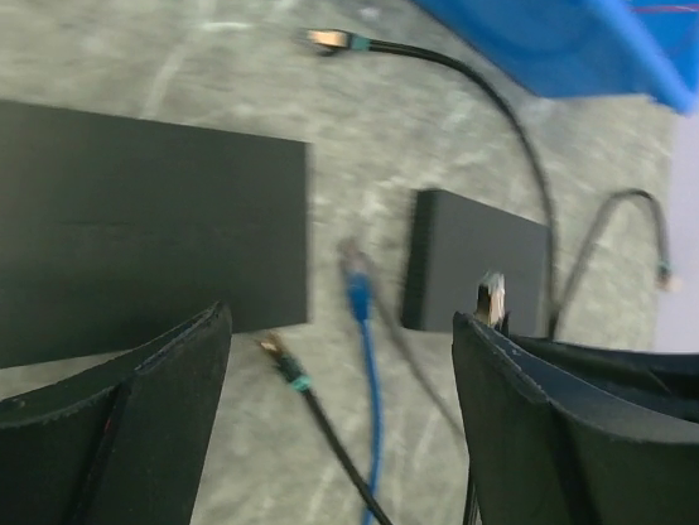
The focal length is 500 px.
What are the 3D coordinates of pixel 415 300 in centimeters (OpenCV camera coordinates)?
(4.6, 2.7, 34.3)

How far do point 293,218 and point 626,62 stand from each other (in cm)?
26.5

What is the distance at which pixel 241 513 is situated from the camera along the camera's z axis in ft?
0.922

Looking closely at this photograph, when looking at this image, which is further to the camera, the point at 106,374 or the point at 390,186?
the point at 390,186

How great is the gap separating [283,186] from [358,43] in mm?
118

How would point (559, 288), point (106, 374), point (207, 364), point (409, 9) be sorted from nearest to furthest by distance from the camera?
point (106, 374) → point (207, 364) → point (409, 9) → point (559, 288)

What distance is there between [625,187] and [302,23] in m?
0.495

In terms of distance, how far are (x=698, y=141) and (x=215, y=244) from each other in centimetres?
76.9

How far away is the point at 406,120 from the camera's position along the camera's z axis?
1.152 feet

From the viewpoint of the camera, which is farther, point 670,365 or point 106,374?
point 670,365

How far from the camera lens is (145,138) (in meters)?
0.213

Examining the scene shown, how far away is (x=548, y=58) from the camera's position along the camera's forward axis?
1.224 ft

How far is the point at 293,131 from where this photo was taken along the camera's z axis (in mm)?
291

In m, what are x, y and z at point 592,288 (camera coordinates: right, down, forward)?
(0.280, 0.030, 0.562)

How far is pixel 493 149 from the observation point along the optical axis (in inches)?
16.61

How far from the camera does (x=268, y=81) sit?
278 millimetres

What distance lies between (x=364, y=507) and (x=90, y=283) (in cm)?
24.4

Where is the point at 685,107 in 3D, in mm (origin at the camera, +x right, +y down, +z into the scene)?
(257, -118, 367)

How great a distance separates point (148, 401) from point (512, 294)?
35.6 centimetres

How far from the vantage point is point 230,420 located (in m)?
0.273

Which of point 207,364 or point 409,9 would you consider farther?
point 409,9

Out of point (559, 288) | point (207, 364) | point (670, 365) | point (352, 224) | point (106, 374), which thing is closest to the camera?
point (106, 374)

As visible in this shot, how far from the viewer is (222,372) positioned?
0.466 feet
